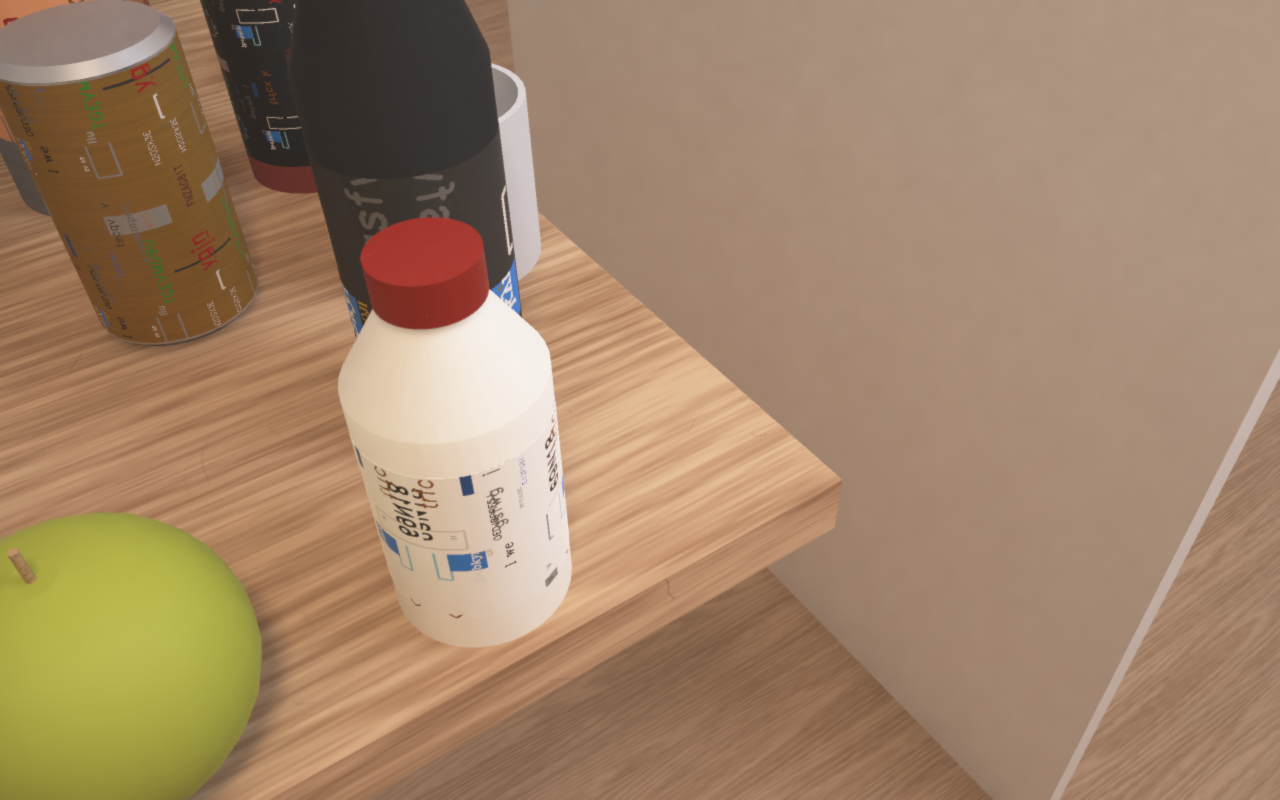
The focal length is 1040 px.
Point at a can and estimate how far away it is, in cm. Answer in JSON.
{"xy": [127, 168], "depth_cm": 37.8}
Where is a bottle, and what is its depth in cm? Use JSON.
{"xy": [456, 439], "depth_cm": 26.3}
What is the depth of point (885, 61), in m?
0.697
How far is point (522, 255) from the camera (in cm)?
45.9
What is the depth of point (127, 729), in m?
0.241
